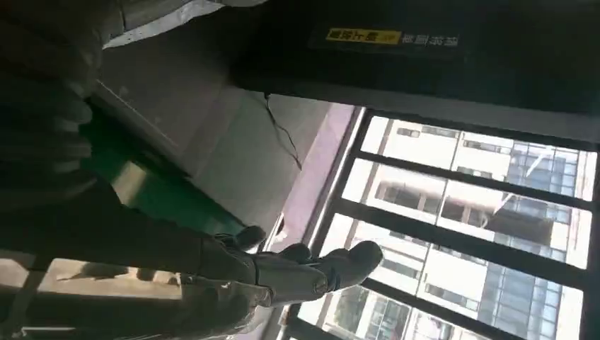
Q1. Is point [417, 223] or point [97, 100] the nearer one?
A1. point [97, 100]

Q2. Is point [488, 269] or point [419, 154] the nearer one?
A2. point [488, 269]

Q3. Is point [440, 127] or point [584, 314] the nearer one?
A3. point [584, 314]

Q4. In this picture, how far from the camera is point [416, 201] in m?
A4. 2.75

